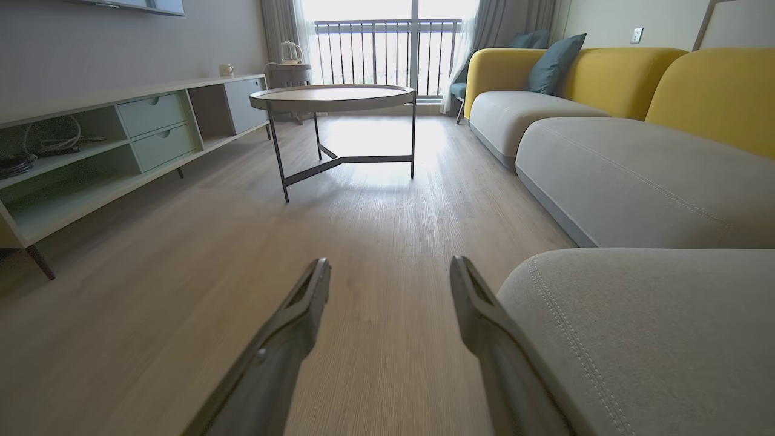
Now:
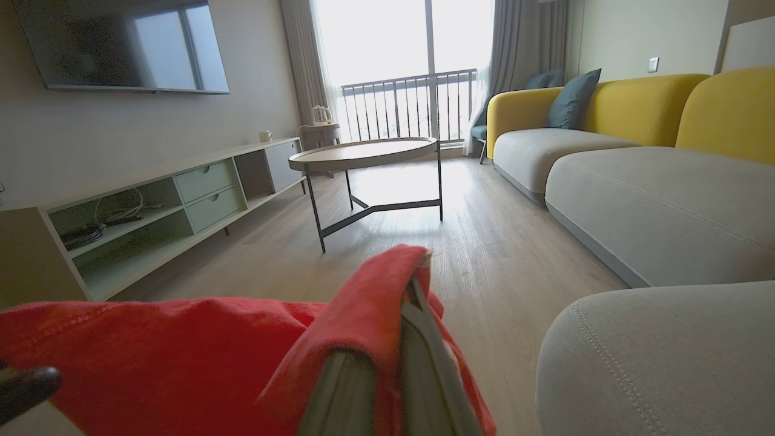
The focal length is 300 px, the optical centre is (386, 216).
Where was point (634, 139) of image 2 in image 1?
[607, 110]
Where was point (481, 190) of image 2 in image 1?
[454, 150]
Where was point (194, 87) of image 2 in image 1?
[143, 4]
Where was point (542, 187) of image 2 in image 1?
[514, 151]
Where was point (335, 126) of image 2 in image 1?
[306, 66]
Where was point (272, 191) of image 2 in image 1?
[233, 133]
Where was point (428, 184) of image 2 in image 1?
[401, 140]
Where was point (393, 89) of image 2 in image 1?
[372, 32]
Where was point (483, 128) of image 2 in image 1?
[463, 86]
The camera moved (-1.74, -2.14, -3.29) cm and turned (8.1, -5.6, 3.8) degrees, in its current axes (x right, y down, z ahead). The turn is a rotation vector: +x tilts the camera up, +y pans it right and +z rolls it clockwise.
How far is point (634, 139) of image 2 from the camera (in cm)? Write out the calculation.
Same point in image 1: (607, 110)
Lens distortion: small
Corrected for the turn = (607, 110) rotated by (-8.1, 5.6, -3.8) degrees = (638, 134)
Shift in y = 134 − 139 = -5 px, too small to triangulate
Depth ≈ 152.9 cm
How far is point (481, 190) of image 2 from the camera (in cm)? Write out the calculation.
Same point in image 1: (454, 150)
Lens distortion: small
Corrected for the turn = (454, 150) rotated by (-8.1, 5.6, -3.8) degrees = (481, 187)
Shift in y = 187 − 190 = -3 px, too small to triangulate
Depth ≈ 208.6 cm
